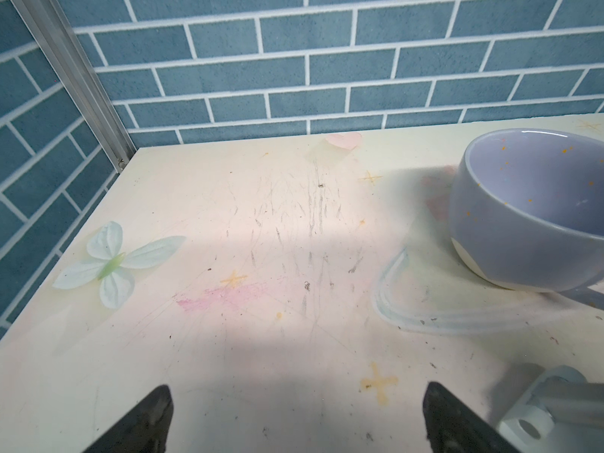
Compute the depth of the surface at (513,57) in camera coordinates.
Roughly 38.4 centimeters from the viewpoint.

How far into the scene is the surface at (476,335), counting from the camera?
Estimated at 17.9 centimeters.

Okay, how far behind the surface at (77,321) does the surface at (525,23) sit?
15.4 centimeters behind.

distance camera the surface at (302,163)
The surface at (302,163) sits about 34.8 centimeters away.

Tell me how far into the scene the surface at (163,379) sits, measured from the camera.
16.8 centimeters from the camera.

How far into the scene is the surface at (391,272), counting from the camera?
Maybe 22.0 centimeters.

